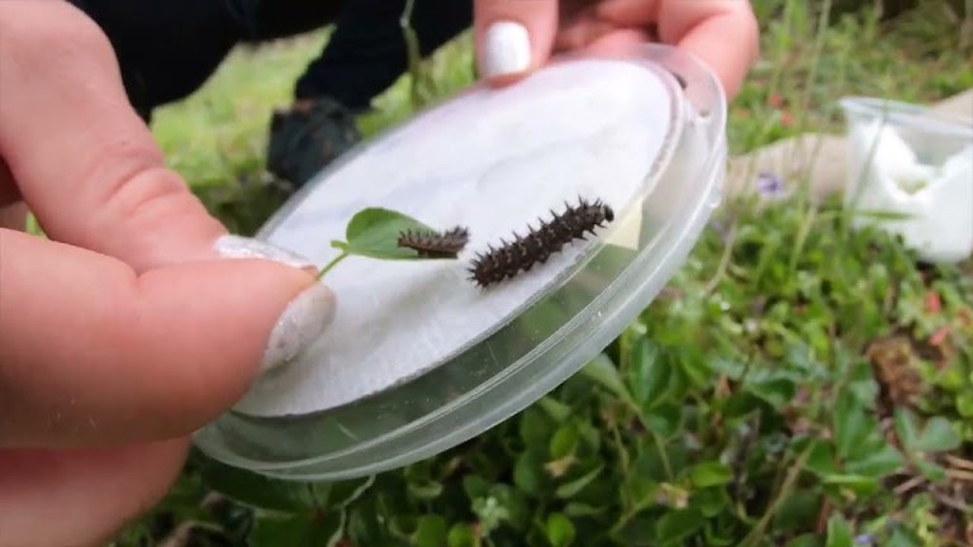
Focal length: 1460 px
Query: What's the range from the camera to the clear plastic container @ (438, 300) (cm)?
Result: 22.4
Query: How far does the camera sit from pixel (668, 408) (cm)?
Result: 25.5
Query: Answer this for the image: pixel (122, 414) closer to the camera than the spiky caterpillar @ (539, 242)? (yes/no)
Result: Yes
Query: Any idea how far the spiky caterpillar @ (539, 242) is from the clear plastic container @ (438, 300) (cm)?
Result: 1.8
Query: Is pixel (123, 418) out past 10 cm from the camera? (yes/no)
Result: Yes
